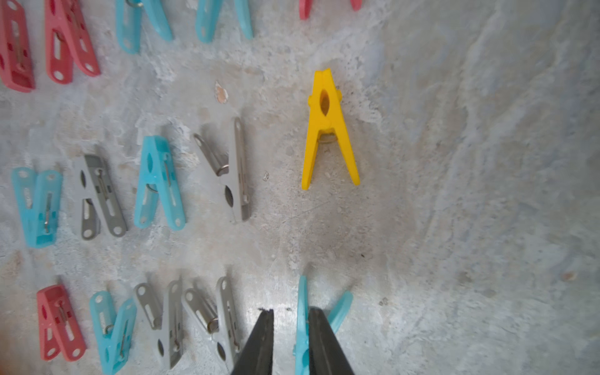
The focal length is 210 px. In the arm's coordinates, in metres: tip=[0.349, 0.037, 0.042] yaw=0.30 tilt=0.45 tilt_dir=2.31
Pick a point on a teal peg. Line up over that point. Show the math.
Teal peg: pixel (302, 302)
Going straight down, the gripper lands at: (303, 285)
Error right in the image ≈ -0.001 m
Error up in the image ≈ -0.009 m
Image right, in the arm's axes = (cos(yaw), sin(yaw)) = (cos(0.30), sin(0.30)) = (0.955, 0.296)
Image up, in the arm's axes = (-sin(yaw), cos(yaw)) = (-0.296, 0.955)
Move = error right × image right + error up × image up = -0.001 × (0.955, 0.296) + (-0.009) × (-0.296, 0.955) = (0.002, -0.009) m
Target = tip + move = (0.349, 0.037) + (0.002, -0.009) = (0.351, 0.028) m
Distance to move = √(0.002² + (-0.009)²) = 0.009 m
Lined up before moving (within 0.02 m)? 0.009 < 0.02, so yes
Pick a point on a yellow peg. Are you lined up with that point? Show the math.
Yellow peg: pixel (325, 122)
Going straight down, the gripper lands at: (303, 285)
Error right in the image ≈ 0.013 m
Error up in the image ≈ 0.085 m
Image right, in the arm's axes = (cos(yaw), sin(yaw)) = (cos(0.30), sin(0.30)) = (0.955, 0.296)
Image up, in the arm's axes = (-sin(yaw), cos(yaw)) = (-0.296, 0.955)
Move = error right × image right + error up × image up = 0.013 × (0.955, 0.296) + 0.085 × (-0.296, 0.955) = (-0.013, 0.085) m
Target = tip + move = (0.349, 0.037) + (-0.013, 0.085) = (0.336, 0.122) m
Distance to move = √((-0.013)² + 0.085²) = 0.086 m
Lined up (within 0.02 m)? 0.086 ≥ 0.02, so no
